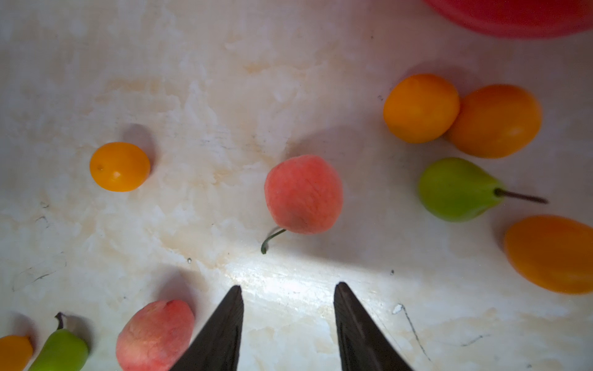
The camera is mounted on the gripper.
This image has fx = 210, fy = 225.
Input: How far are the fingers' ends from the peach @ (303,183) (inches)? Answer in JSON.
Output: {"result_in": 1.9}
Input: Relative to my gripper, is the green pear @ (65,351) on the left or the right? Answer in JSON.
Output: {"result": "left"}
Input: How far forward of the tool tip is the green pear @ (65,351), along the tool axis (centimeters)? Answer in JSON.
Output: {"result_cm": 2.5}
